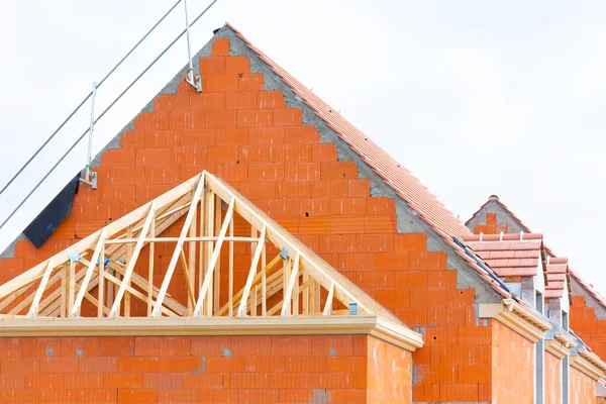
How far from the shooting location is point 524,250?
99.7ft

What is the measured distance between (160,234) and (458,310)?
5981 millimetres

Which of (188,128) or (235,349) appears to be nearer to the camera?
(235,349)

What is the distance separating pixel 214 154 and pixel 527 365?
7.55 m

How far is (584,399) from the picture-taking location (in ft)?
126

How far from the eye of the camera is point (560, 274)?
3406 cm

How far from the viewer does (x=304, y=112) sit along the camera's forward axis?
2833cm

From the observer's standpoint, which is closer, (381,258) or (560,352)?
(381,258)

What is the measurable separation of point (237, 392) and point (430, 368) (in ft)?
14.5

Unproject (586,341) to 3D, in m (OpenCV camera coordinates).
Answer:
(8.33, 4.11, 43.06)

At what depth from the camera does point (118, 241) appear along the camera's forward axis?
25.2 m

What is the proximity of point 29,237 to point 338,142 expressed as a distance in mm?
6375

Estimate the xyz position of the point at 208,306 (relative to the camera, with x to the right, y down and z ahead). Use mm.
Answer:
(-1625, 1799, 25203)

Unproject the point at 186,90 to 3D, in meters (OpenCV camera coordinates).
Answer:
(-2.30, -2.20, 28.91)

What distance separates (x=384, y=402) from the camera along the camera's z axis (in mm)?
24438

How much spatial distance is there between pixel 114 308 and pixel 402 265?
587 cm

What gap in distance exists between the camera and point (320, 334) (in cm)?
2353

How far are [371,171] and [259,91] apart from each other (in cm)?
280

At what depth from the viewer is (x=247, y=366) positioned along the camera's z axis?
23719 mm

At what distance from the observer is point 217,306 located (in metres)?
27.1
